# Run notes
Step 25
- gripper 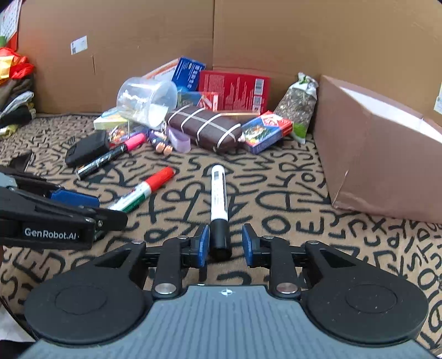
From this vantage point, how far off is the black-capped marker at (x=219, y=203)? 194mm
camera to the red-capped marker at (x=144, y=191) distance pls 209mm
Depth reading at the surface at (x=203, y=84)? 379mm
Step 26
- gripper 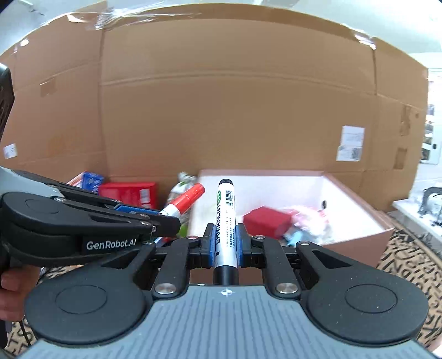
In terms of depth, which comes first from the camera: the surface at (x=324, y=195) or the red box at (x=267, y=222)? The red box at (x=267, y=222)
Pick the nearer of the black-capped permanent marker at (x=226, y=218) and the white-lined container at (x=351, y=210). The black-capped permanent marker
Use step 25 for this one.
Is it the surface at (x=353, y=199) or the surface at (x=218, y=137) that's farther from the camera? The surface at (x=218, y=137)
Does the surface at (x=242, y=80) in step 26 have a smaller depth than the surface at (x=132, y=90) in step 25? No
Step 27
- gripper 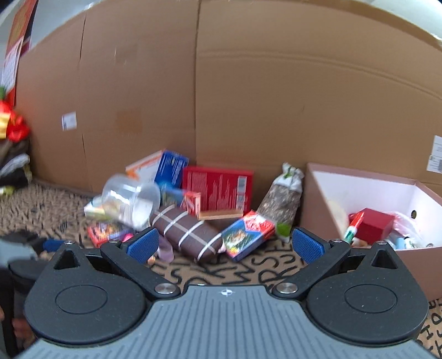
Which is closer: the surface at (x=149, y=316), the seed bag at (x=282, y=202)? The surface at (x=149, y=316)
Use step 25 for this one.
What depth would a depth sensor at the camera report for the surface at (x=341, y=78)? 344mm
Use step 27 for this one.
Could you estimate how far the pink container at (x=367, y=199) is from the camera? 380mm
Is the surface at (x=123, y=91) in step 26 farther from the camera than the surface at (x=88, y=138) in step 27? No
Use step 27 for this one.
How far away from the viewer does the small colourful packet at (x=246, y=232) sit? 335mm
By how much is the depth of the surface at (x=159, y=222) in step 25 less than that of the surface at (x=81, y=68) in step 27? 204mm
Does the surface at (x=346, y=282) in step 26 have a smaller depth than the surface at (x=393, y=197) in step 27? Yes
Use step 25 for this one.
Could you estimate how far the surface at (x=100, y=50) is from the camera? 390mm
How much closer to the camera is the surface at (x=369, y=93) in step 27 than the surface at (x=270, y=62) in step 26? 65mm
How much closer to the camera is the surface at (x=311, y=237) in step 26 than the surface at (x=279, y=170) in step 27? 55mm
